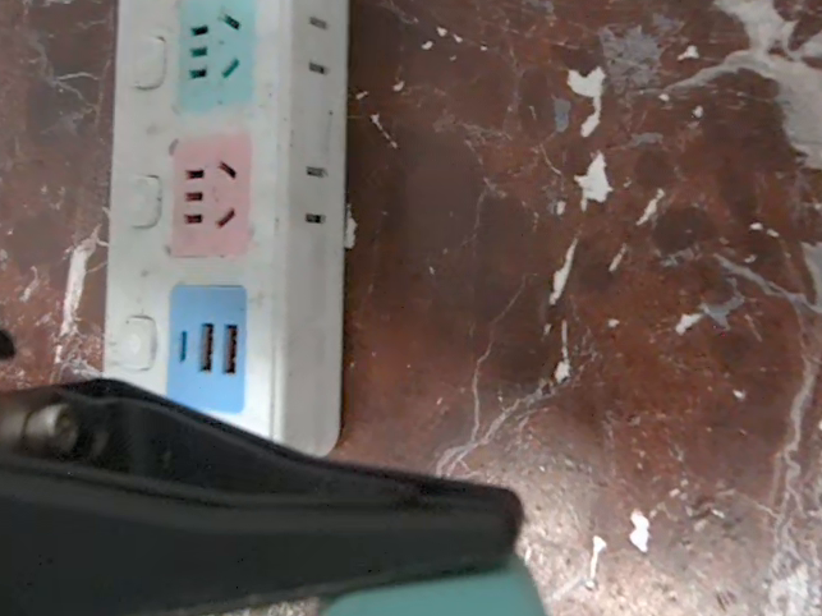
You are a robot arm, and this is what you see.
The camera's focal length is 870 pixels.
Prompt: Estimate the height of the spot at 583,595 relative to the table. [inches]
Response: 0.0 inches

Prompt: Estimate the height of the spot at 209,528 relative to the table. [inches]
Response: 5.7 inches

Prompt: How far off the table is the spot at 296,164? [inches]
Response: 1.0 inches

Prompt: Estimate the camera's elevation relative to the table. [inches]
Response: 8.2 inches

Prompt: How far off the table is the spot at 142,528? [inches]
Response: 5.8 inches

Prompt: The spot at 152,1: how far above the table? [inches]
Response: 1.2 inches

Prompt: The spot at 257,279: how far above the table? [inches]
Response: 1.2 inches

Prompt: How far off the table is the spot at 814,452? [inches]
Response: 0.0 inches

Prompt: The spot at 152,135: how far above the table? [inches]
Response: 1.2 inches

